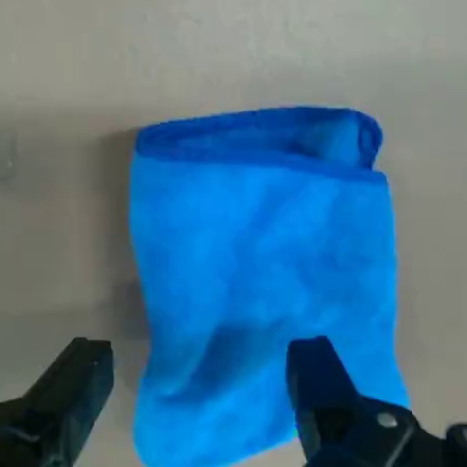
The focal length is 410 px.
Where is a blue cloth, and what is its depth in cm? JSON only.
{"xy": [264, 238], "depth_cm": 15.0}
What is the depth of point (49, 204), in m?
0.164
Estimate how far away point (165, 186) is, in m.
0.137
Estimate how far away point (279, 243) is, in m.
0.151
